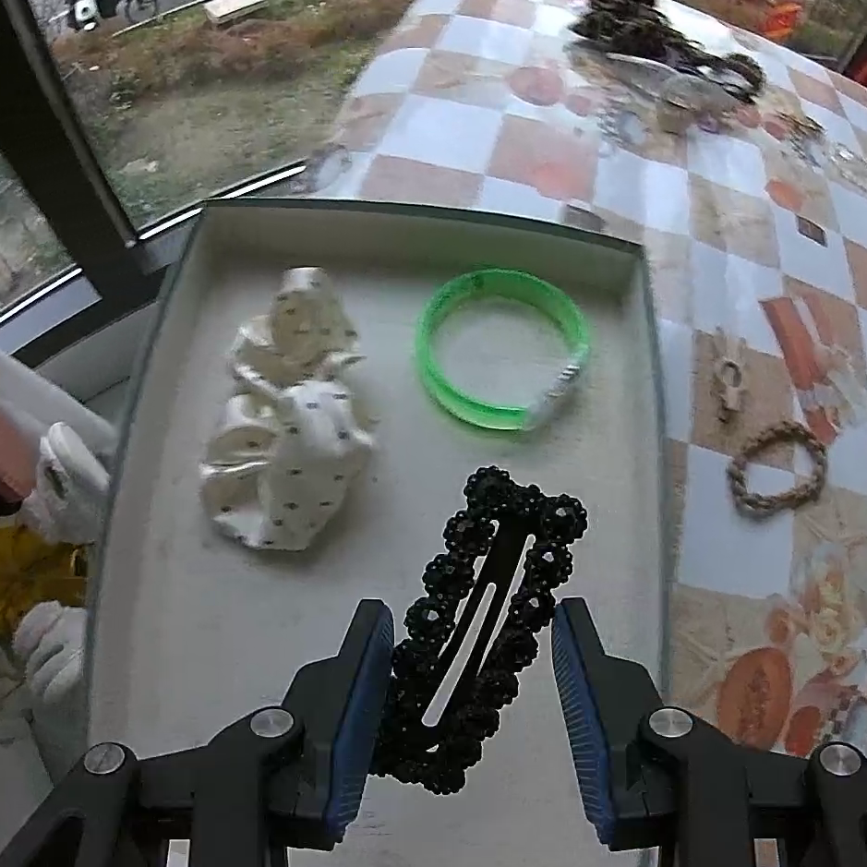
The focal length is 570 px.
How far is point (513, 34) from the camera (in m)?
0.349
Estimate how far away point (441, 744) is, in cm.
11.5
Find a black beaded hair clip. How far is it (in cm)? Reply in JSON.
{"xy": [504, 514], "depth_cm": 12.2}
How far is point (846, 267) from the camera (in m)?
0.314
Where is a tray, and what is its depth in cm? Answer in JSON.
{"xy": [201, 627], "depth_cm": 20.3}
